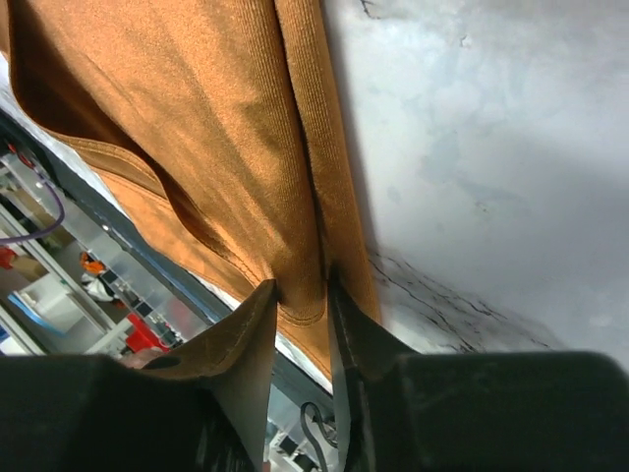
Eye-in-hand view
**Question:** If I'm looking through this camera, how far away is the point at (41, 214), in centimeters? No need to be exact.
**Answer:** 230 centimeters

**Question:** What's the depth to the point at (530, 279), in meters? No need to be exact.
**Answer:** 0.08 meters

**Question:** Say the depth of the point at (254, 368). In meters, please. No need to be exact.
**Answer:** 0.09 meters

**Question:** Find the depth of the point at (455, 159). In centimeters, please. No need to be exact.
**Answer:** 8 centimeters

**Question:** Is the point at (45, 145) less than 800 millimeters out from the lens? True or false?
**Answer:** True

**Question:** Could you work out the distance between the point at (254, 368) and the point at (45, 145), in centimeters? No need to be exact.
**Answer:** 40 centimeters

